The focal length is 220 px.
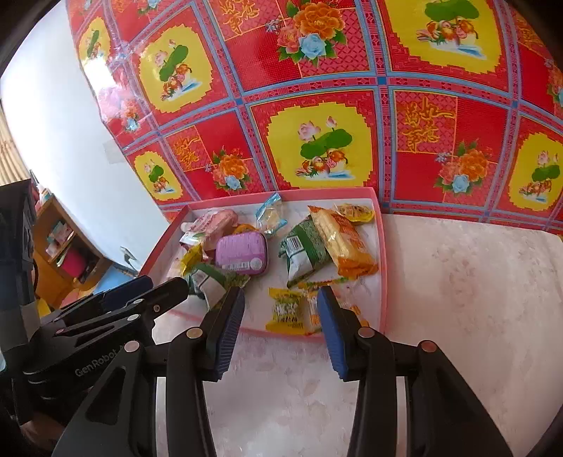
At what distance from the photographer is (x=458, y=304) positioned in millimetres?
141

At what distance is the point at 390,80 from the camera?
13.6 cm

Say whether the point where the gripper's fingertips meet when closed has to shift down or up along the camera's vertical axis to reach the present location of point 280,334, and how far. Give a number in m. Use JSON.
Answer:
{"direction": "down", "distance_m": 0.038}

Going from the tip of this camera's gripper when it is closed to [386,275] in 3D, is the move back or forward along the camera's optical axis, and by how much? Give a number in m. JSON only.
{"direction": "forward", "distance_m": 0.024}

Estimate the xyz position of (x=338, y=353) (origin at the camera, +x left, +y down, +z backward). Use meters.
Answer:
(-0.021, 0.044, -0.070)

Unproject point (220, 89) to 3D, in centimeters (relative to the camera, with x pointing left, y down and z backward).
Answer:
(6.8, -16.0, -19.0)

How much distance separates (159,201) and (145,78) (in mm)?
257

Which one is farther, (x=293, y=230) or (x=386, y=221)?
(x=386, y=221)

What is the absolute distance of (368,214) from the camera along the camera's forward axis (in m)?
0.23

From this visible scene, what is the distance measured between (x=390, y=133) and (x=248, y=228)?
0.19 metres

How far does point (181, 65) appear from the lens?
0.17m

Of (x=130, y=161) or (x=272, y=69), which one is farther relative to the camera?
(x=130, y=161)

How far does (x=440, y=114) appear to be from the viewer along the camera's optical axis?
137 mm

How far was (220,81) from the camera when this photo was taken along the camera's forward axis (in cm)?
18.2

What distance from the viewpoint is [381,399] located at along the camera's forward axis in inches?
1.69

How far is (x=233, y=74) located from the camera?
6.84 inches

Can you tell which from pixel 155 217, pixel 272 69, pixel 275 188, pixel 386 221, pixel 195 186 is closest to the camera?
pixel 272 69

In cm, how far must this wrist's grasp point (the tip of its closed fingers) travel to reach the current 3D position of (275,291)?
6.6

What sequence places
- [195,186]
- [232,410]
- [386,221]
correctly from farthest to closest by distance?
[195,186], [386,221], [232,410]

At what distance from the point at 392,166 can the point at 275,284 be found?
175mm

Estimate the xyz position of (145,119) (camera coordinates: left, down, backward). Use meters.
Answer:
(0.205, -0.173, -0.240)

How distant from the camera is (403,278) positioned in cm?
17.9

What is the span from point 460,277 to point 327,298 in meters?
0.16

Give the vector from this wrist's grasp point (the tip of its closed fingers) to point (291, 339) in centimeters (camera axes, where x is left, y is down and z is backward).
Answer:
(-0.6, 4.7, -3.0)

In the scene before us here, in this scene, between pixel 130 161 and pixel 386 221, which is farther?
pixel 130 161

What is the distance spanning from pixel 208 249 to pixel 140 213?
14.86 inches

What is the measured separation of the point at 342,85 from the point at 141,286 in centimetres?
26.4
